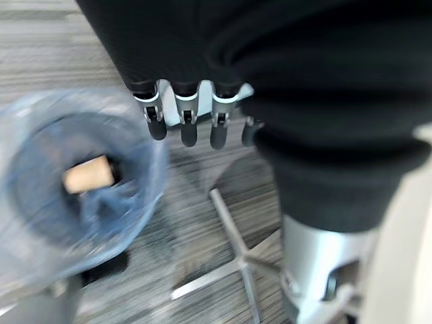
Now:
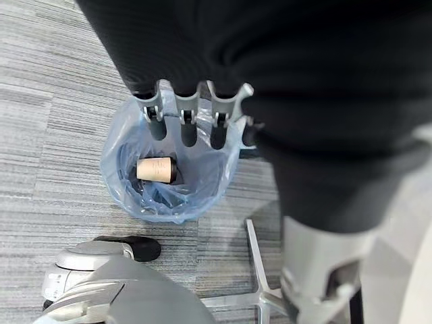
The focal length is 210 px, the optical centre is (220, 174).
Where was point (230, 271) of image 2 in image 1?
[208, 246]
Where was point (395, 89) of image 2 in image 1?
on the gripper
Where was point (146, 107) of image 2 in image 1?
on the gripper
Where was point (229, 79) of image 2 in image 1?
on the gripper
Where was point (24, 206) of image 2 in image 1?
out of view
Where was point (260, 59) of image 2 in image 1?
on the gripper
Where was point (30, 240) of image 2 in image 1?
out of view
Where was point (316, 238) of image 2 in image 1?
on the gripper
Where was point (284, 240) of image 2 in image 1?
on the gripper
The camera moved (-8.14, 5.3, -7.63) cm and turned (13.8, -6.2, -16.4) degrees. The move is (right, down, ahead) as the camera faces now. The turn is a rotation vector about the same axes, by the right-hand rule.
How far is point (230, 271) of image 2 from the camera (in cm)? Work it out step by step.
Match in image 1: (208, 246)
Lens distortion: small
Corrected for the turn = (208, 246) rotated by (-13.8, 6.2, 16.4) degrees = (201, 304)
Parallax in y = 304 - 271 = 33 px
Pixels from centre = 304 - 174 = 130 px
Depth = (focal length · move down - pixels from centre · move ahead) / parallax = (210 · 5.3 - 130 · (-7.63)) / 33 = (1113 - (-991.9)) / 33 = 2104.9 / 33 = 63.8 cm
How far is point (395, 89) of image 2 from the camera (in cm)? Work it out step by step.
Match in image 1: it moves with the camera, so can't triangulate
Estimated depth ≈ 4.4 cm
